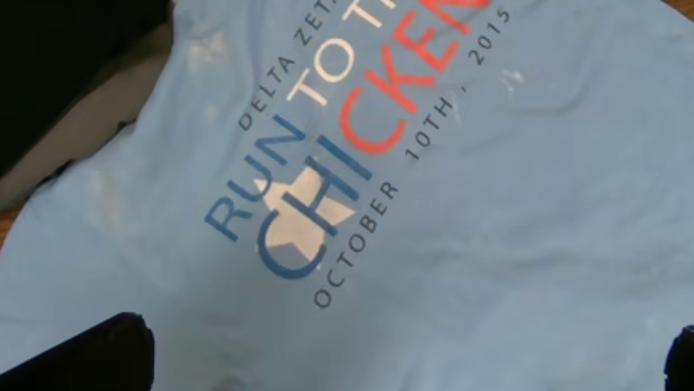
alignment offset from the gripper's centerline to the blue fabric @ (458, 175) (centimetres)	right 4, then down 16
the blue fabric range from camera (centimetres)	48
